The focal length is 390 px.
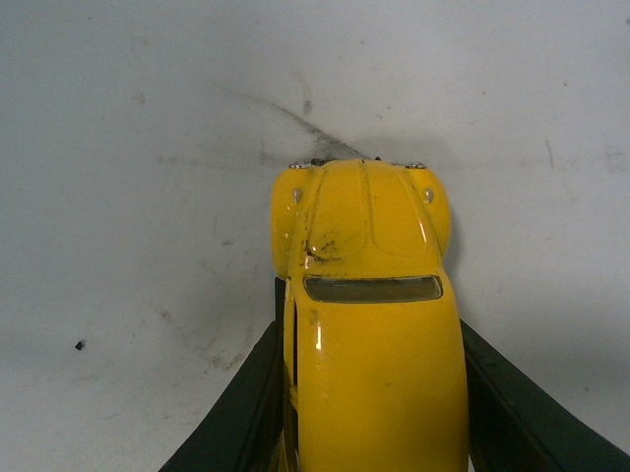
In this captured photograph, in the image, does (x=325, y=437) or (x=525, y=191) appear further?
(x=525, y=191)

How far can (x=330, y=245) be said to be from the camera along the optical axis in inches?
3.49

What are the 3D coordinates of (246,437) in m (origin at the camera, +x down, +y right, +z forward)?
(0.032, -0.011, 0.063)

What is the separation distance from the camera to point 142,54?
12.8cm

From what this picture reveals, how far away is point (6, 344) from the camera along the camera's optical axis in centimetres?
10.8

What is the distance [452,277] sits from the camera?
0.409 feet

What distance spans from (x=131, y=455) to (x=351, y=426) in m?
0.070

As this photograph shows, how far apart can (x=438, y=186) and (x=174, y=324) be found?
0.083 metres

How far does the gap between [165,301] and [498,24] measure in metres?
0.153

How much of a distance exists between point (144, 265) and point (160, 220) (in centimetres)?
1.4

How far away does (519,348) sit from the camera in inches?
4.82

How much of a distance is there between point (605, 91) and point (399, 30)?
0.261 ft

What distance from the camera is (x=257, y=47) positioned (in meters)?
0.133

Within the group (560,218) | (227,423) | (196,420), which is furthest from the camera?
(560,218)

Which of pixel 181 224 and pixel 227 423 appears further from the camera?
pixel 181 224

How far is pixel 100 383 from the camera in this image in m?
0.107

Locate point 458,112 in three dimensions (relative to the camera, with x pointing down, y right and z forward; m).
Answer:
(-0.045, 0.050, 0.137)

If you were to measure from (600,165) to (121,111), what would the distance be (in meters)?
0.164

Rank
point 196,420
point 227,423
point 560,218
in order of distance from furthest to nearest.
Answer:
point 560,218 → point 196,420 → point 227,423

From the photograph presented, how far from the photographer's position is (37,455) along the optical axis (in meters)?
0.103

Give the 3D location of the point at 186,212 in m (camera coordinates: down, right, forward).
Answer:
(-0.008, -0.039, 0.119)

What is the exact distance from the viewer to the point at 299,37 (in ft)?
0.445
